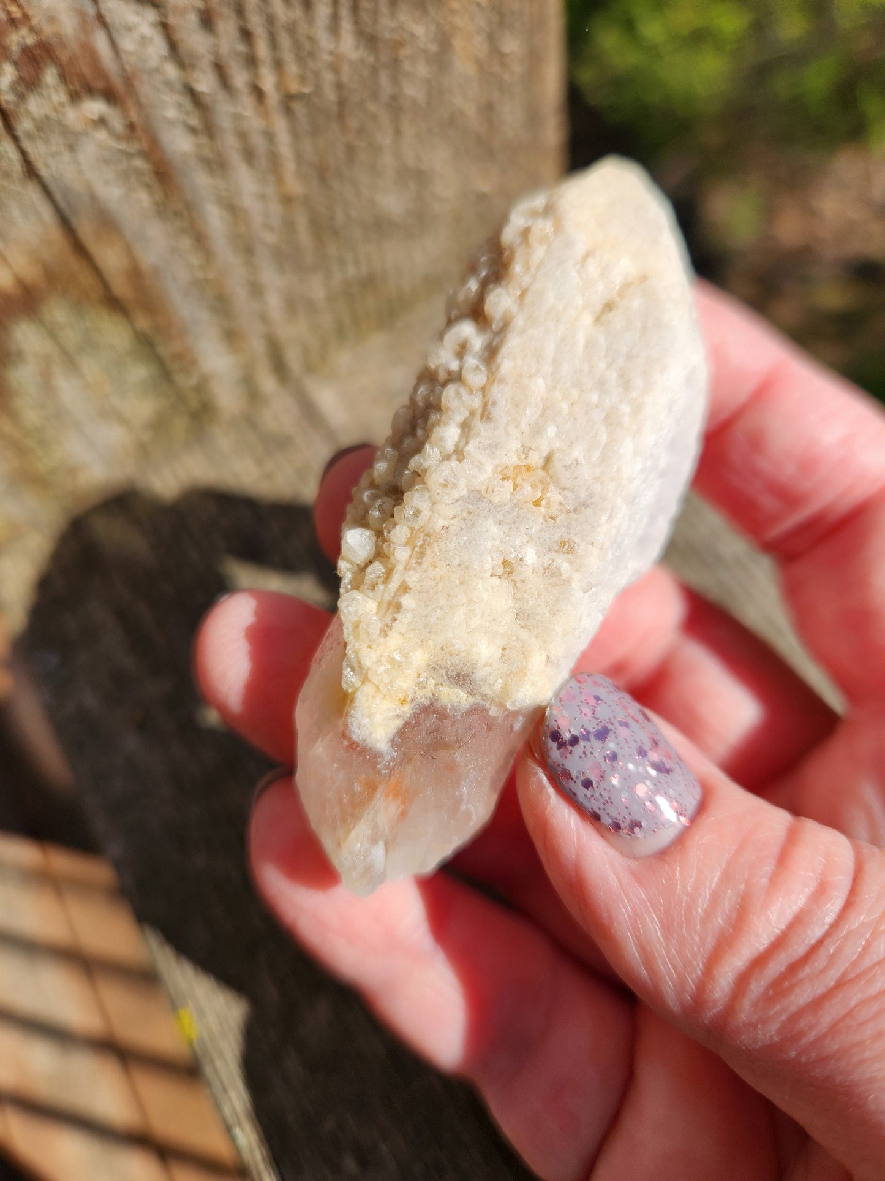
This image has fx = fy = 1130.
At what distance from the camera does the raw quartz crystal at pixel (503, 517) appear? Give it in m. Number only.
0.096
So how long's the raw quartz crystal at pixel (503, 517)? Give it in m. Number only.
0.066
